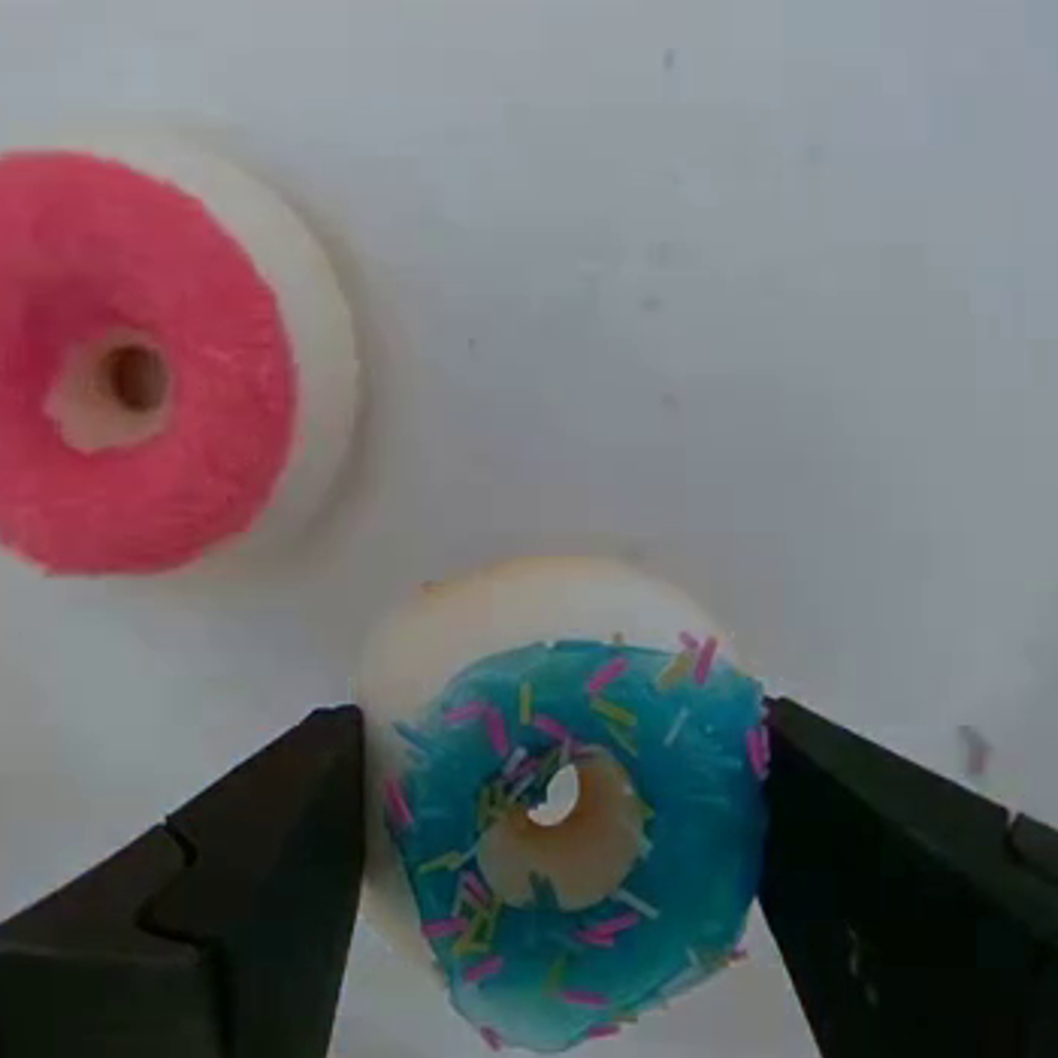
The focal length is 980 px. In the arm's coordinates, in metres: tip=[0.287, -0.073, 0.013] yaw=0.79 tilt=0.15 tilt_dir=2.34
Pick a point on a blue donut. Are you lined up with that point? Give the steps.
Blue donut: at (621, 711)
Spot straight below the gripper: (542, 724)
Gap right in the picture ≈ 0.006 m
Gap up in the picture ≈ 0.008 m
Picture right, in the arm's axes = (cos(yaw), sin(yaw)) = (cos(0.79), sin(0.79)) = (0.704, 0.710)
Picture up, in the arm's axes = (-sin(yaw), cos(yaw)) = (-0.710, 0.704)
Move = gap right × picture right + gap up × picture up = 0.006 × (0.704, 0.710) + 0.008 × (-0.710, 0.704) = (-0.001, 0.010) m
Target = tip + move = (0.287, -0.073) + (-0.001, 0.010) = (0.286, -0.063) m
Length of the move = √((-0.001)² + 0.010²) = 0.010 m
Lined up (within 0.02 m)? 0.010 < 0.02, so yes
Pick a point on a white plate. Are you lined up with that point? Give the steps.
White plate: at (878, 297)
Spot straight below the gripper: (542, 724)
Gap right in the picture ≈ 0.041 m
Gap up in the picture ≈ 0.048 m
Picture right, in the arm's axes = (cos(yaw), sin(yaw)) = (cos(0.79), sin(0.79)) = (0.704, 0.710)
Picture up, in the arm's axes = (-sin(yaw), cos(yaw)) = (-0.710, 0.704)
Move = gap right × picture right + gap up × picture up = 0.041 × (0.704, 0.710) + 0.048 × (-0.710, 0.704) = (-0.005, 0.063) m
Target = tip + move = (0.287, -0.073) + (-0.005, 0.063) = (0.282, -0.010) m
Length of the move = √((-0.005)² + 0.063²) = 0.063 m
Lined up (within 0.02 m)? 0.063 ≥ 0.02, so no
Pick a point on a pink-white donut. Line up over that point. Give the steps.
Pink-white donut: at (125, 349)
Spot straight below the gripper: (542, 724)
Gap right in the picture ≈ -0.045 m
Gap up in the picture ≈ 0.041 m
Picture right, in the arm's axes = (cos(yaw), sin(yaw)) = (cos(0.79), sin(0.79)) = (0.704, 0.710)
Picture up, in the arm's axes = (-sin(yaw), cos(yaw)) = (-0.710, 0.704)
Move = gap right × picture right + gap up × picture up = -0.045 × (0.704, 0.710) + 0.041 × (-0.710, 0.704) = (-0.061, -0.003) m
Target = tip + move = (0.287, -0.073) + (-0.061, -0.003) = (0.226, -0.076) m
Length of the move = √((-0.061)² + (-0.003)²) = 0.061 m
Lined up to begin with (within 0.02 m)? 0.061 ≥ 0.02, so no
